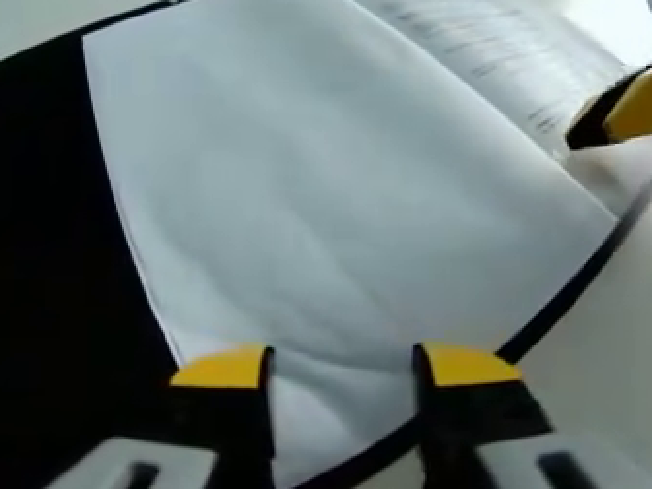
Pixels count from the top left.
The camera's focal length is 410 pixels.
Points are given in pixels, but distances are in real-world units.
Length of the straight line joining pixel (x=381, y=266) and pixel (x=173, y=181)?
Around 9 cm
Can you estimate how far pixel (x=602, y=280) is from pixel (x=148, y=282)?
Around 19 cm
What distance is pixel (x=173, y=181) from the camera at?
Around 17 cm
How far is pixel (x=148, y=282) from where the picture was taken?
Around 14 cm
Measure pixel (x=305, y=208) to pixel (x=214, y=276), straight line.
Around 4 cm
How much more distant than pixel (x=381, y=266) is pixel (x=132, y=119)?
Around 3 cm
